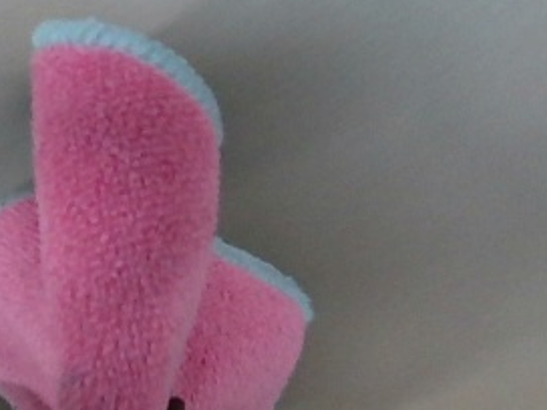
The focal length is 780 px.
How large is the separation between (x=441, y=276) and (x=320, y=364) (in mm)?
43

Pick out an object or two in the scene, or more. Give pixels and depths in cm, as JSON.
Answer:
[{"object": "cloth", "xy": [127, 270], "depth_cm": 14.5}]

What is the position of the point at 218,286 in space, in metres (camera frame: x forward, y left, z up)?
(0.198, 0.014, -0.020)

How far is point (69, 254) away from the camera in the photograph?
14.6cm

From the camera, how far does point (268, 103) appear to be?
0.691ft

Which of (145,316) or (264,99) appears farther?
(264,99)

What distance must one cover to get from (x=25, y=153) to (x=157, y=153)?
0.07m

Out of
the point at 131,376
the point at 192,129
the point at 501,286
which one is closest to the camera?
the point at 131,376

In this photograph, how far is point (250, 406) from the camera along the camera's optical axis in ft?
0.62

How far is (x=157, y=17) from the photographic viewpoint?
20.3 cm

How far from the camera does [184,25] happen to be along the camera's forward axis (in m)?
0.20

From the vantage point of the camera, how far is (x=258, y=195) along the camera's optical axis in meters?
0.22

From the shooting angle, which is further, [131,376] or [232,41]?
[232,41]

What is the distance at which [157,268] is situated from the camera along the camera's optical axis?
0.15 meters

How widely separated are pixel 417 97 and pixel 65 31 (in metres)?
0.10

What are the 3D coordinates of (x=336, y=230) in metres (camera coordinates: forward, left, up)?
(0.221, -0.017, -0.007)

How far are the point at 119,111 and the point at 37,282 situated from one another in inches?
1.99

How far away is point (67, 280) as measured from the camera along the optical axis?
0.471 feet
